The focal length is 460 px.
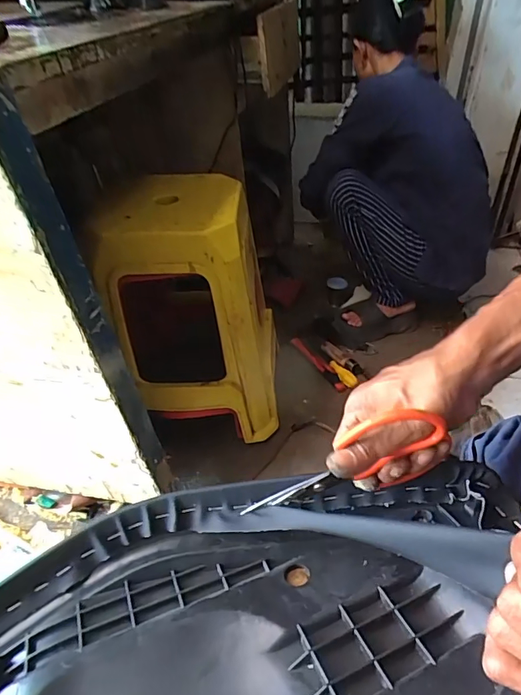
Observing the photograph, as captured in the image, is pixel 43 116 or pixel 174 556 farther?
pixel 43 116

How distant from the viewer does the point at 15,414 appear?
74.8cm

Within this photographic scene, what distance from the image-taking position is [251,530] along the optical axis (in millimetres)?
355

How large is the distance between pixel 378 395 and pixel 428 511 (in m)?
0.126

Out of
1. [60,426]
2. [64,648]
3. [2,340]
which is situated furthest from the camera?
[60,426]

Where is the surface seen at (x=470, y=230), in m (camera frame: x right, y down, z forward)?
(0.531, -0.287, 1.128)

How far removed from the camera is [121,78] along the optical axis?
0.671 m

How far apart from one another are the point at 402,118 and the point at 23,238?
92.9 centimetres

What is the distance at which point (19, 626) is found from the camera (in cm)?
34.1

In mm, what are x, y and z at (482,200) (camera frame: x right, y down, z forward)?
(566, -364, 1138)

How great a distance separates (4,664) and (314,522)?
0.235 metres

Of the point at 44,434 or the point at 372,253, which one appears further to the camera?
the point at 372,253

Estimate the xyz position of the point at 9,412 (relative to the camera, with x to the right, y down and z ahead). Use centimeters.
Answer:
(-38.6, 10.9, 75.0)

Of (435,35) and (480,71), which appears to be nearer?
(480,71)

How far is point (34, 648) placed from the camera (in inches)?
12.46

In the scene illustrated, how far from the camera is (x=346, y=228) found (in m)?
1.167

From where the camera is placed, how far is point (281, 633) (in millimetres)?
305

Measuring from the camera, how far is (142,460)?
754 millimetres

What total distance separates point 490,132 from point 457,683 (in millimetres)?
1685

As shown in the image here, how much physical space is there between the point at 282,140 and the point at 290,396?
765 millimetres

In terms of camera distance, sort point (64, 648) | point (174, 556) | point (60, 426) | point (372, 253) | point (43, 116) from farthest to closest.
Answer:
point (372, 253) > point (60, 426) > point (43, 116) > point (174, 556) > point (64, 648)

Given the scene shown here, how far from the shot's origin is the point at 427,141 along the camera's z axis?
3.664 feet

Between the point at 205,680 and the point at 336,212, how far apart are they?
1.055m
